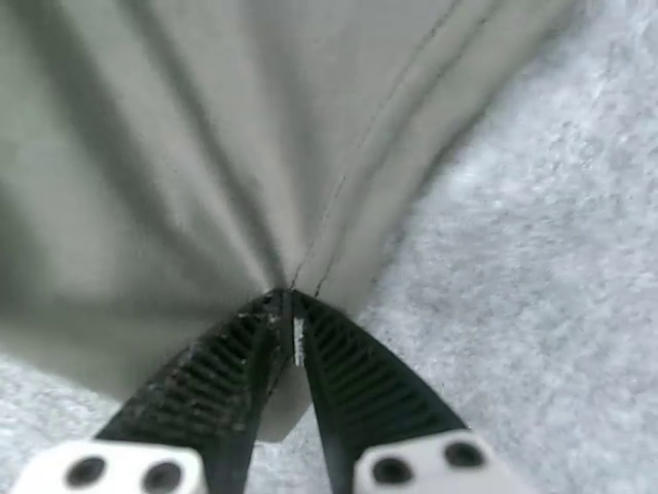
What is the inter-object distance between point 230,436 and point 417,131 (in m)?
0.09

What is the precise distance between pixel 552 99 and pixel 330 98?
0.06 metres

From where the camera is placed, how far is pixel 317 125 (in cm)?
12.6

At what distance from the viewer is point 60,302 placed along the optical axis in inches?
5.45

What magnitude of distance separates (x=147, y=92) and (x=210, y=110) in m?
0.02

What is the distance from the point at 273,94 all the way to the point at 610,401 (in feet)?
0.48

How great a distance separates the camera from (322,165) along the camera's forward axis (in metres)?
0.13

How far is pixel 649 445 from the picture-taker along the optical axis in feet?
0.54

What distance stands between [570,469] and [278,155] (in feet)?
0.50

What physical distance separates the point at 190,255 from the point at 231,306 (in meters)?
0.02

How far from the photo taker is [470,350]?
0.15 meters

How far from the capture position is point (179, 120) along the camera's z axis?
12.5 centimetres

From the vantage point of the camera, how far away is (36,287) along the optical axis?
0.14 metres

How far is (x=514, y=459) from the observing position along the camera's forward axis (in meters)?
0.17

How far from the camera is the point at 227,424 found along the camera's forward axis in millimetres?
85

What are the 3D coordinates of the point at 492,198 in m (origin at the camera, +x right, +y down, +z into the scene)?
(0.048, -0.012, 0.133)

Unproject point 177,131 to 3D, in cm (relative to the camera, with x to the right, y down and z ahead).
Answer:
(-3.9, -3.0, 12.6)

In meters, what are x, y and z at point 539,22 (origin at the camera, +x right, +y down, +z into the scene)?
(0.054, -0.054, 0.116)
